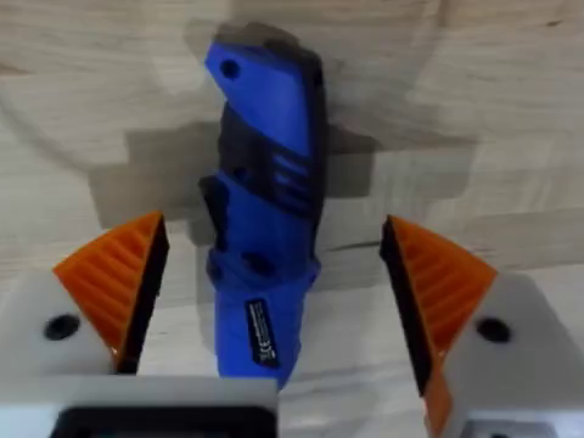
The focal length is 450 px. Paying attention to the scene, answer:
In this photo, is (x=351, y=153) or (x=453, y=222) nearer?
(x=351, y=153)

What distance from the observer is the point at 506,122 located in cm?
22.6

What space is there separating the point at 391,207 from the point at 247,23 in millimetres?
121

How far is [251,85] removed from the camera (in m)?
0.159

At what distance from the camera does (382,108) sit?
20.9cm

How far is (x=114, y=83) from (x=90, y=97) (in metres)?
0.012

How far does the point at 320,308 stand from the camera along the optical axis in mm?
278

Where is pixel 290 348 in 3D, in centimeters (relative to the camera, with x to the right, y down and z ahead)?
(-0.1, 6.7, 23.3)

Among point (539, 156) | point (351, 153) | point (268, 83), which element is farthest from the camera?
point (539, 156)

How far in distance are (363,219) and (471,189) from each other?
6.1 centimetres

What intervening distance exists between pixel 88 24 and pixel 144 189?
7.5 cm

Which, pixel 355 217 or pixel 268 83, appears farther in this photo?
pixel 355 217

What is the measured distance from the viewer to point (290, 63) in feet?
0.519

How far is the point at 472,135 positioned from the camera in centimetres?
22.7

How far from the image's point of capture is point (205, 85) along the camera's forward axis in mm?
187

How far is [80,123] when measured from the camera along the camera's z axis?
18.6 centimetres

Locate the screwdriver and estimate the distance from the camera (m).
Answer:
[260, 207], 0.183 m

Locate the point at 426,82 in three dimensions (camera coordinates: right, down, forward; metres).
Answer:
(0.061, -0.063, 0.206)
